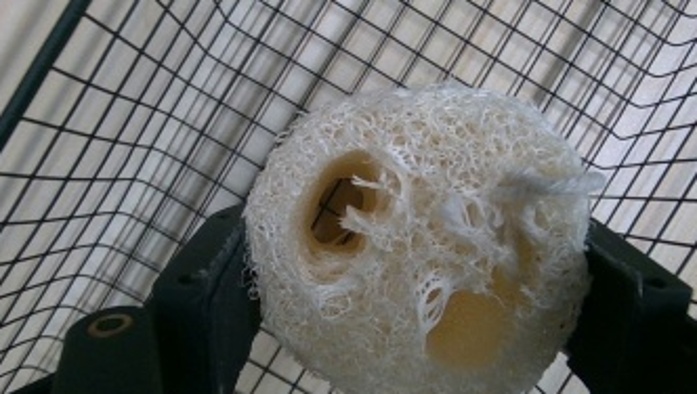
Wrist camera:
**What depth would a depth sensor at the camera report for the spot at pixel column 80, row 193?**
about 16.6 cm

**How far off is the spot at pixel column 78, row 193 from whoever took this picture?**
about 16.6 cm

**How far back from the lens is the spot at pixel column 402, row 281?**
about 7.6 cm

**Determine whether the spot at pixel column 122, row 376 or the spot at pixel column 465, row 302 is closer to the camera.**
the spot at pixel column 122, row 376

